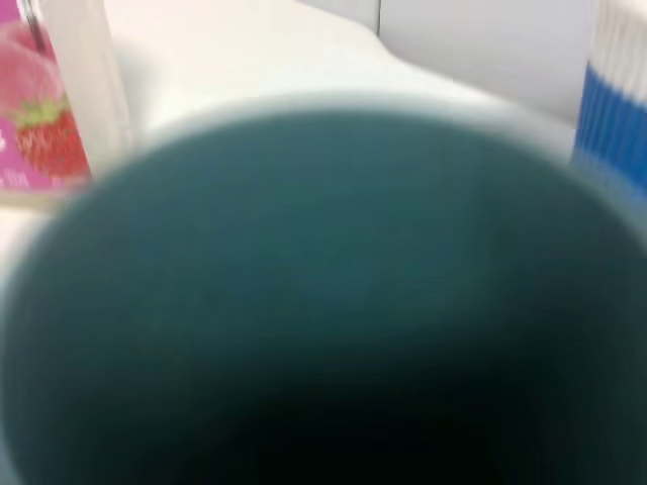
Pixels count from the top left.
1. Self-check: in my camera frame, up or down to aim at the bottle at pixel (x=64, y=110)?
up
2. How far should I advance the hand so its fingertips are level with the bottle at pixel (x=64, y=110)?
125 millimeters
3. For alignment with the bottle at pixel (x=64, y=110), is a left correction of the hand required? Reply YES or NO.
YES
